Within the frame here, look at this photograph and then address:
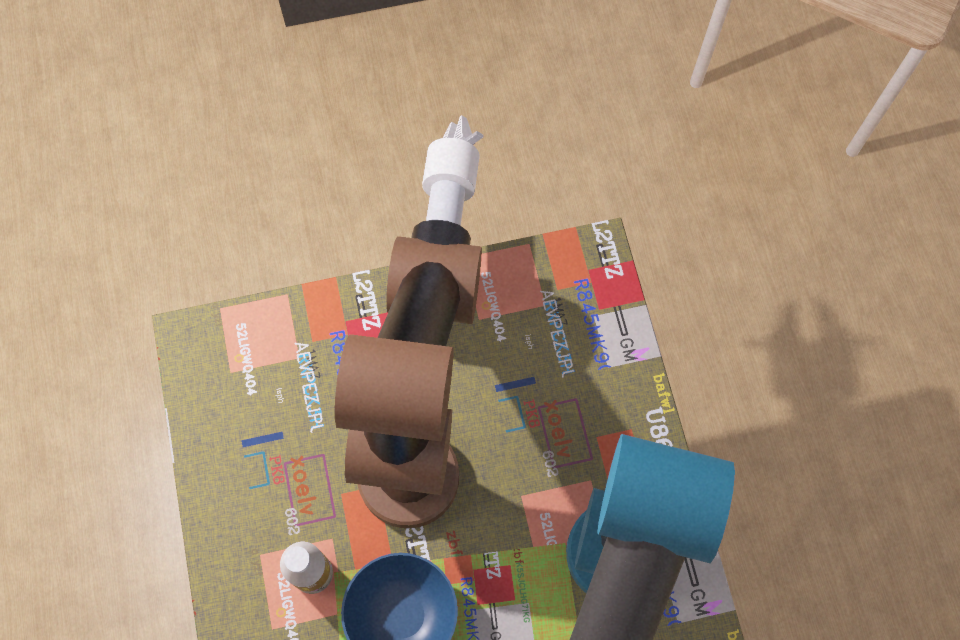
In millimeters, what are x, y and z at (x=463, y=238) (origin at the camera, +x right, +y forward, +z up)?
(-22, 1524, 108)

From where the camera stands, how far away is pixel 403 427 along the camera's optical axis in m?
1.207

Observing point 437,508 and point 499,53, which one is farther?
point 499,53

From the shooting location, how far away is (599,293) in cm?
164.5

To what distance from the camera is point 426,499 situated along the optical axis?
151.2 cm

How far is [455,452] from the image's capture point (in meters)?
1.569

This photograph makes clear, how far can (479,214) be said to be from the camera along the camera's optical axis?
2.515 m

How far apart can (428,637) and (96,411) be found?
1168 mm

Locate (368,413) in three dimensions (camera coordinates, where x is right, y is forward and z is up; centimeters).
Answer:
(-11.6, 120.1, -9.8)

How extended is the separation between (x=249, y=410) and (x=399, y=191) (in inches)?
40.92

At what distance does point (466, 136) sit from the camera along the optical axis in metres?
1.595

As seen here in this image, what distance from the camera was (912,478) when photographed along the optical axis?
7.629 feet

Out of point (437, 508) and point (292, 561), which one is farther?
point (437, 508)

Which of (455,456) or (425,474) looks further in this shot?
(455,456)

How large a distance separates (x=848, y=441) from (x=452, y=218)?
1.194 metres

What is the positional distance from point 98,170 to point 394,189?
2.161 ft

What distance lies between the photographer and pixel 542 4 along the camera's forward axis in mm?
2692
